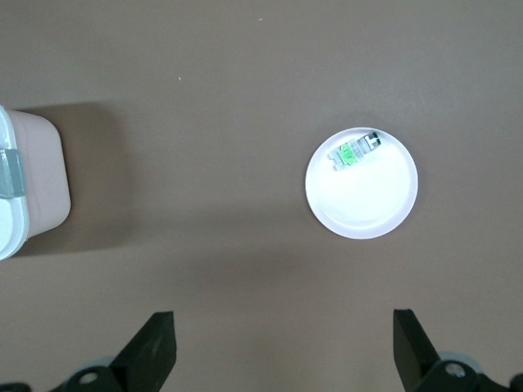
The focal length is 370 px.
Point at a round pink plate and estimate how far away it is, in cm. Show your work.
Location: (369, 205)
Endpoints: (305, 183), (418, 183)
Apparent span = 418 - 305 = 113 px
Actual span ≈ 18.8 cm
Depth = focal length · actual span / apparent span = 370 · 18.8 / 113 = 61.6 cm
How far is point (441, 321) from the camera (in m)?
0.646
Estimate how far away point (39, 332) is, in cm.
67.7
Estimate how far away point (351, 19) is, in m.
0.606
